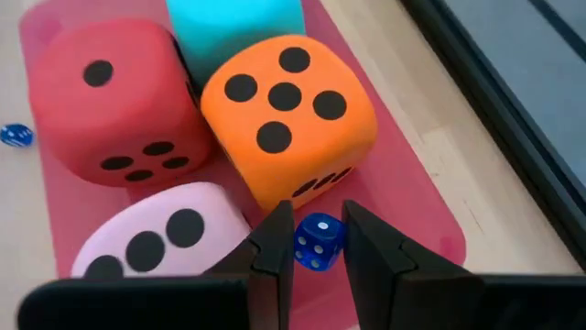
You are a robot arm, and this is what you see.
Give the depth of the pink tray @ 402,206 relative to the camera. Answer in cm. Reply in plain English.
The range from the camera to the pink tray @ 402,206 is 21.1 cm.
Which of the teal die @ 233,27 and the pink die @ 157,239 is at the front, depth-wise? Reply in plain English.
Of the pink die @ 157,239 and the teal die @ 233,27, the one nearer the lens is the pink die.
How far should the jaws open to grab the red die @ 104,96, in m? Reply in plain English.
The estimated width of the red die @ 104,96 is 0.082 m.
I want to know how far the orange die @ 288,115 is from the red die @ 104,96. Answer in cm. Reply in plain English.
The distance from the orange die @ 288,115 to the red die @ 104,96 is 9.9 cm.
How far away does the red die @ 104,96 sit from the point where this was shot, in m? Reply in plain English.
The estimated depth of the red die @ 104,96 from the camera is 0.157 m.
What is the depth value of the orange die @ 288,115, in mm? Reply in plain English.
Relative to the camera, the orange die @ 288,115 sits at a depth of 151 mm.
